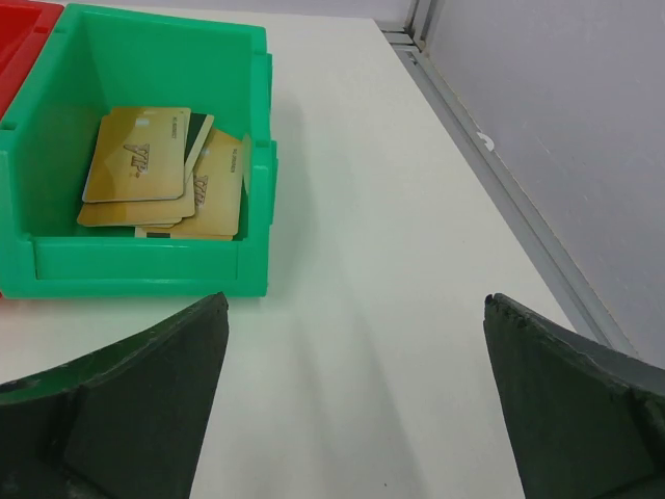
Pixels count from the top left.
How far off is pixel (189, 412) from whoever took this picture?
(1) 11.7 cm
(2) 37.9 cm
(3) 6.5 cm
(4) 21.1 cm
(1)
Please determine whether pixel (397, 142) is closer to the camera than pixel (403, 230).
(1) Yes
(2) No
(2)
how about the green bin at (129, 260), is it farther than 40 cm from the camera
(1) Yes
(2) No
(2)
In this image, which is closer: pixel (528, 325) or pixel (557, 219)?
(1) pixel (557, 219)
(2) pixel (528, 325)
(2)
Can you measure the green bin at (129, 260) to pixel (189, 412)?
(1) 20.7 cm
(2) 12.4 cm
(2)
